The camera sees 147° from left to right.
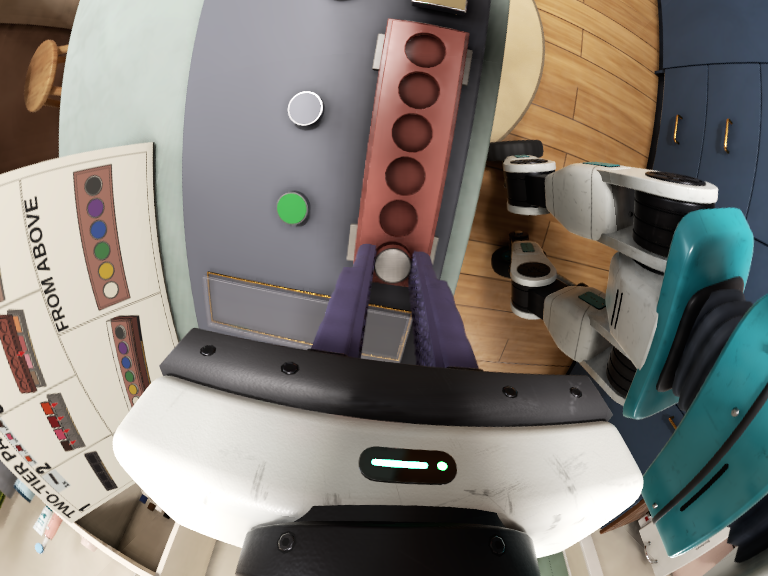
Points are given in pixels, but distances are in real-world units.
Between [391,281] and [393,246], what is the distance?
0.97 inches

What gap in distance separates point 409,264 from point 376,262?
0.073ft

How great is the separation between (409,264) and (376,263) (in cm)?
2.2

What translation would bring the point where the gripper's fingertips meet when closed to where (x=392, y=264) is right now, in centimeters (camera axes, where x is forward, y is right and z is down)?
(-0.5, 0.0, 0.1)

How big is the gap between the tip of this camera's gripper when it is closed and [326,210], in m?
0.069

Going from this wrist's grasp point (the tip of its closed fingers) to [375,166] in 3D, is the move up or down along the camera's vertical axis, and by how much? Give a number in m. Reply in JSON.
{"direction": "up", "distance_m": 0.063}

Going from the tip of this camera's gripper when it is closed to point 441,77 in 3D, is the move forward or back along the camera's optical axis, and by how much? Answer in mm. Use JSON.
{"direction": "back", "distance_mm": 49}

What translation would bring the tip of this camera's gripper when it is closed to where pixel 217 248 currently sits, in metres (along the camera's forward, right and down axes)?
(0.033, -0.156, -0.019)

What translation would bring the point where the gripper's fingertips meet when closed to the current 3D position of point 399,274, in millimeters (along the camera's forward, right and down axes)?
(-2, 5, 8)

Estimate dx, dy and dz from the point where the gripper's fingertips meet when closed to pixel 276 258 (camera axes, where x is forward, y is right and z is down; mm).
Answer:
(37, -98, -8)

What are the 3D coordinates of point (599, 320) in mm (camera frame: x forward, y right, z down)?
(437, 384, 58)

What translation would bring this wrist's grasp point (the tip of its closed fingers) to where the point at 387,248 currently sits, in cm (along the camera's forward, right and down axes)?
(-0.9, -0.4, -0.9)

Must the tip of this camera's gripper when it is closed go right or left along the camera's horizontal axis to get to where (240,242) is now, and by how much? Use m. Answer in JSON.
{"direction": "left", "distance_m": 0.131}

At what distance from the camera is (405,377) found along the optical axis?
7.5cm

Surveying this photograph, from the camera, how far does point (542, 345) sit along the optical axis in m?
1.296

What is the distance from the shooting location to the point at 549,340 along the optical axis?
128.3 centimetres

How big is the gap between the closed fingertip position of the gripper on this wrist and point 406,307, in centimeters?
6.5

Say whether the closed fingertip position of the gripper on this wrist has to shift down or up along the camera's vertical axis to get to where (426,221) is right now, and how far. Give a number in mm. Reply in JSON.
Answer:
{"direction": "up", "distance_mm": 29}

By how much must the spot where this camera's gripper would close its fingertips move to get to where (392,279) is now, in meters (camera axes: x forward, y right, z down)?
(0.000, 0.000, 0.011)

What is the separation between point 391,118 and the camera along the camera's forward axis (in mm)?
172
